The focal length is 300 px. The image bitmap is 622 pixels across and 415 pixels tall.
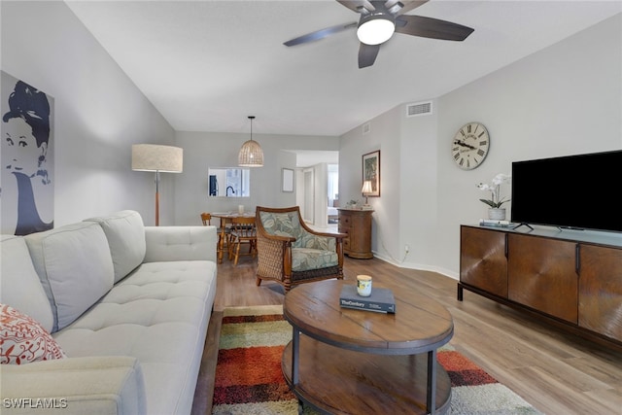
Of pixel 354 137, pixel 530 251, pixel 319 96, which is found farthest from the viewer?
pixel 354 137

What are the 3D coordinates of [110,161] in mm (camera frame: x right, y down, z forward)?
(-1945, -443, 2869)

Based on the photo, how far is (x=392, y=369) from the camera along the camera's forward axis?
1493 millimetres

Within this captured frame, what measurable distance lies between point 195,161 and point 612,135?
19.9 feet

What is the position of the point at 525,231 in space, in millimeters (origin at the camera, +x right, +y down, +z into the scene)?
(1773, 201, 2449)

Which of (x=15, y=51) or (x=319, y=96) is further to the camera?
(x=319, y=96)

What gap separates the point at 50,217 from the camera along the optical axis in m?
1.89

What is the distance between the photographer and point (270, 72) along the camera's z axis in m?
3.21

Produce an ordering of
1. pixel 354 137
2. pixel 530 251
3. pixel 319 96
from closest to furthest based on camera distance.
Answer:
pixel 530 251 → pixel 319 96 → pixel 354 137

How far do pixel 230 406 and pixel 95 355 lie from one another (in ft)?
2.24

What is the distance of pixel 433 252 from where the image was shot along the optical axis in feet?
13.5

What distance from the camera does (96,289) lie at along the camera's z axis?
4.88 ft

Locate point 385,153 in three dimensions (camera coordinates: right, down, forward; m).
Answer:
(1.20, -0.88, 4.79)

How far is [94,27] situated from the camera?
91.8 inches

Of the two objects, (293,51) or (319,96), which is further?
(319,96)

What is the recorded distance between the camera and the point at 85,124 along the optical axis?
2354 millimetres

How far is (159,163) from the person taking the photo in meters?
3.15

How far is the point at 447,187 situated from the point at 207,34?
3.24 metres

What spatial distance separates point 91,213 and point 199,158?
378 centimetres

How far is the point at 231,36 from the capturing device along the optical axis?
248 cm

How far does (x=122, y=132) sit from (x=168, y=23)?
56.0 inches

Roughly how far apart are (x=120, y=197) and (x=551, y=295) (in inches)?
156

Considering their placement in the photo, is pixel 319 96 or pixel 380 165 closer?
pixel 319 96
